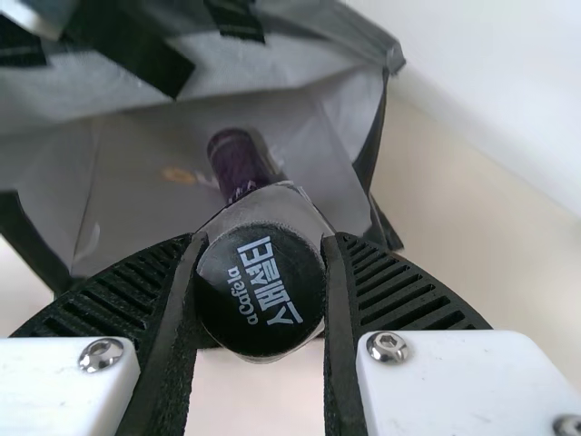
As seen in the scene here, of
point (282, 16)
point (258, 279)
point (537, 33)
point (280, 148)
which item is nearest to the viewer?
point (258, 279)

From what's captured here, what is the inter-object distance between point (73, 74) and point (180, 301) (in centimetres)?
16.7

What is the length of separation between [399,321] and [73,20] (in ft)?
0.576

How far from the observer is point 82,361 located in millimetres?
60

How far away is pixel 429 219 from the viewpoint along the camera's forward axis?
0.395 metres

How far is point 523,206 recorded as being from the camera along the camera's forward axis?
395 mm

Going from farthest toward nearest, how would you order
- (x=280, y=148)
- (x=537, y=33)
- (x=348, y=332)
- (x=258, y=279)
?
(x=280, y=148) → (x=537, y=33) → (x=258, y=279) → (x=348, y=332)

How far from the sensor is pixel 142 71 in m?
0.176

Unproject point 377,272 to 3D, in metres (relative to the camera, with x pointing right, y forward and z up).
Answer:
(0.023, 0.096, -0.015)

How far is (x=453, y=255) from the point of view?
1.225ft

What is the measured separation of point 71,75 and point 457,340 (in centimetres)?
21.5

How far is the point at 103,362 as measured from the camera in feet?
0.200

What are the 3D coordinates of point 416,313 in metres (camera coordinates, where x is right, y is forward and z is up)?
(0.028, 0.079, -0.021)

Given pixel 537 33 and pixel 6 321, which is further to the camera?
pixel 6 321

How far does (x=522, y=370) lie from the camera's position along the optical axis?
0.194ft

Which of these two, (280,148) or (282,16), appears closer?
(282,16)

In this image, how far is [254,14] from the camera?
0.636 ft

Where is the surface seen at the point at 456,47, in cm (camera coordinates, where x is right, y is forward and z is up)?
(17.5, 37.4, 18.0)

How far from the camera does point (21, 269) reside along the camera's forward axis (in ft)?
1.304

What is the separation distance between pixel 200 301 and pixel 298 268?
0.029 meters

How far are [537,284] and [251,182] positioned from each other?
30.3 cm

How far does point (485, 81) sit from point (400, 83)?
0.387 feet

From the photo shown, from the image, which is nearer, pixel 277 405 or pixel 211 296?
pixel 211 296
